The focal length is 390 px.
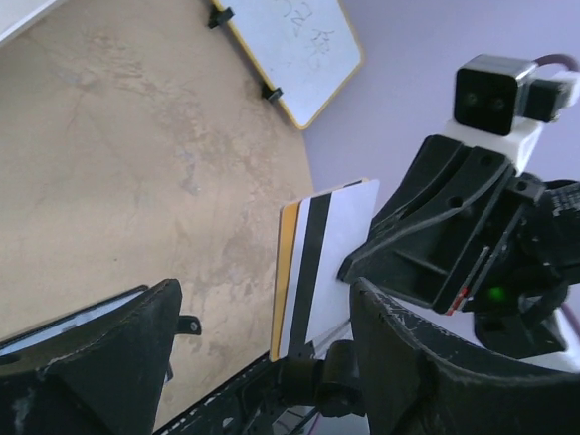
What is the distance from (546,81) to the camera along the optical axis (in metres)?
0.229

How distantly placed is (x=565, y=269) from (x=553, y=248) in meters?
0.028

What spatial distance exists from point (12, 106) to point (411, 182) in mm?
324

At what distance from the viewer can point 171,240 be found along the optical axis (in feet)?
1.447

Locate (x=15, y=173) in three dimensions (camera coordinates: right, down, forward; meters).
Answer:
(-0.224, -0.036, 0.309)

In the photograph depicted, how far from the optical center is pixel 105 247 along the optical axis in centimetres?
36.8

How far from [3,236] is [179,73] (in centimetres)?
30.0

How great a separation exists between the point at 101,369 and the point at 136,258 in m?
0.338

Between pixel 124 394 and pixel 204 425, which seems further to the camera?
pixel 204 425

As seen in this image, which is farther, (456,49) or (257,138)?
(456,49)

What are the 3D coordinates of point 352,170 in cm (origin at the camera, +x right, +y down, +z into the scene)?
(12.5, -9.4, 77.9)

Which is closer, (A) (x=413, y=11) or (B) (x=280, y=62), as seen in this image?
(B) (x=280, y=62)

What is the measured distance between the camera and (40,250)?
0.316m

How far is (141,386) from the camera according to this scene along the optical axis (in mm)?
102

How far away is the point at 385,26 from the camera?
0.733 m

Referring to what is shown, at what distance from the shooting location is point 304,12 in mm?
652

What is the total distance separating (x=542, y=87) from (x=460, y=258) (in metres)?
0.112

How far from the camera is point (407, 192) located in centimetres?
23.1

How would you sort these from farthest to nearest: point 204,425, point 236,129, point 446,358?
point 236,129
point 204,425
point 446,358

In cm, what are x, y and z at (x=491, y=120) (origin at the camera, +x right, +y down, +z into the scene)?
(12.9, -6.2, 24.8)

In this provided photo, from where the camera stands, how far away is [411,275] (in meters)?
0.229

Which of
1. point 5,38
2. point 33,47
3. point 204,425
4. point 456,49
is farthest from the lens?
point 456,49
